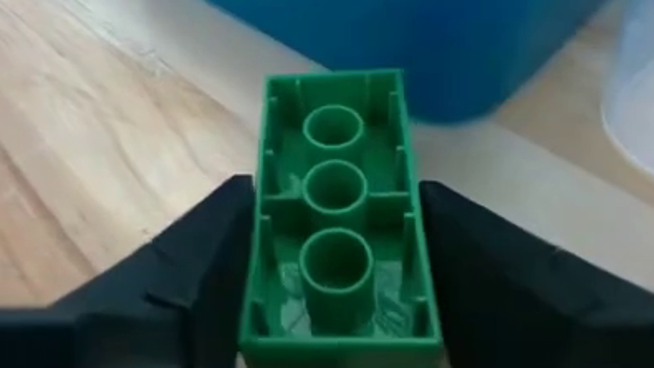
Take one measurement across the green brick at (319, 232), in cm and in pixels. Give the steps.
Actual size ~ 2.8 cm
Edges: (254, 232), (423, 232)
Size in pixels = 423 - 254 = 169 px
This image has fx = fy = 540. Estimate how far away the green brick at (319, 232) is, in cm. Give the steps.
Distance from the camera = focal length * actual size / size in pixels = 540 * 2.8 / 169 = 8.9 cm
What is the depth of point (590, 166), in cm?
11.6
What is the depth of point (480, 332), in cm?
7.8
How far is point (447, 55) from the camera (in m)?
0.119
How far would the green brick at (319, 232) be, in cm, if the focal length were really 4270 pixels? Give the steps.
Distance from the camera = focal length * actual size / size in pixels = 4270 * 2.8 / 169 = 70.7 cm
